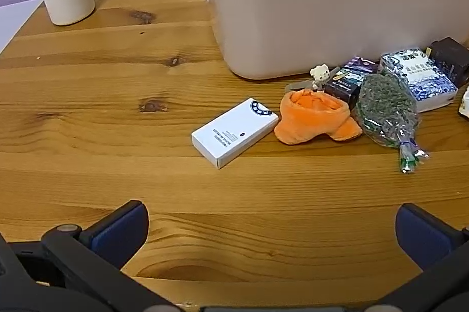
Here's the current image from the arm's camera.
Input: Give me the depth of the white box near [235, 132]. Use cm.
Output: 27.3
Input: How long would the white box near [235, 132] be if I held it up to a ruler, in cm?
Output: 6.2
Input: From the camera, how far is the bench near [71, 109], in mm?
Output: 312
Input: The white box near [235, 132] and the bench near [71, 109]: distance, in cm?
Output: 16.4
